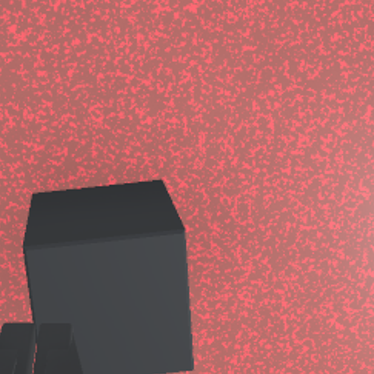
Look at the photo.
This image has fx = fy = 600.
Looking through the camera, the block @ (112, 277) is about 207 mm away.
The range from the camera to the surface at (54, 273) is 202 mm.
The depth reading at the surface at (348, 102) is 261 mm.
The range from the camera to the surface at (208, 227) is 268 mm.
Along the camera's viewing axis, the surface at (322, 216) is 276 mm out.
